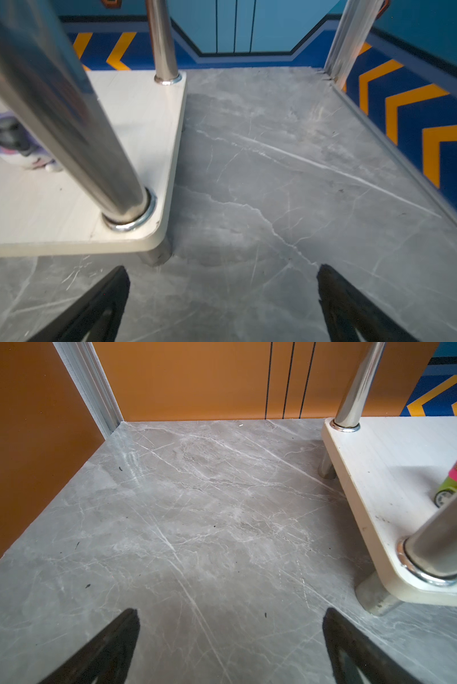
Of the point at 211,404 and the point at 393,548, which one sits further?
the point at 211,404

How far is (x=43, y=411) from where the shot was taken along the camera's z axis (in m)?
0.29

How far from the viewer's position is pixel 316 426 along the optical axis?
0.35 meters

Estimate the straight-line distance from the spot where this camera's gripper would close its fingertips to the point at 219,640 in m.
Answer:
0.07

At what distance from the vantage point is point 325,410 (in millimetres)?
396

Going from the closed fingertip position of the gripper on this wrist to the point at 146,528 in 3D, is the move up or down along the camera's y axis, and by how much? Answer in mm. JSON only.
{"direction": "up", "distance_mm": 32}

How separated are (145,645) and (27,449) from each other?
1.005 feet

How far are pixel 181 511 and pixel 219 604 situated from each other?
0.11 meters

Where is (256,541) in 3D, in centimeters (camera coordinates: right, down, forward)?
(3.0, 2.9, 20.4)

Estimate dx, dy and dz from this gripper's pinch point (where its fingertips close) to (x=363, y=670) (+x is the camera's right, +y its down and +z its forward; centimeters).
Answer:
(4.8, 0.5, -2.6)

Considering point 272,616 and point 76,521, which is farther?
point 76,521

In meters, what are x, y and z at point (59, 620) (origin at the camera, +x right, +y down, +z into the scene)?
(-0.144, 0.086, 0.167)

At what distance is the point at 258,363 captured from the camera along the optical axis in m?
0.35

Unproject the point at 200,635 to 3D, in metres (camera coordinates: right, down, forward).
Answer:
(-0.022, 0.091, 0.153)

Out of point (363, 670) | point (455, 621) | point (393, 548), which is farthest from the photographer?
point (455, 621)

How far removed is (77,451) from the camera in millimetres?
350

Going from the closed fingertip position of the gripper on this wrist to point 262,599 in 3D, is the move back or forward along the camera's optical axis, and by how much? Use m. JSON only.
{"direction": "forward", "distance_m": 0.072}

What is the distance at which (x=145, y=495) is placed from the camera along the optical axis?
26.1 cm

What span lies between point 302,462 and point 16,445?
39.5 centimetres

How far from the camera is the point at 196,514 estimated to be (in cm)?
23.3

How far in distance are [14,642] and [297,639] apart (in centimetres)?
22.6

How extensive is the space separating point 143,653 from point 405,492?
0.23 m

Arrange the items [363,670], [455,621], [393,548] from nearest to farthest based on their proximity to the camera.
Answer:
[363,670] → [393,548] → [455,621]

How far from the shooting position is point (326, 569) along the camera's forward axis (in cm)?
18.0

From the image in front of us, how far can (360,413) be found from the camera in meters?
0.20

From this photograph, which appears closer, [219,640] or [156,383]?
[219,640]

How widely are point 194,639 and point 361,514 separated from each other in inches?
6.14
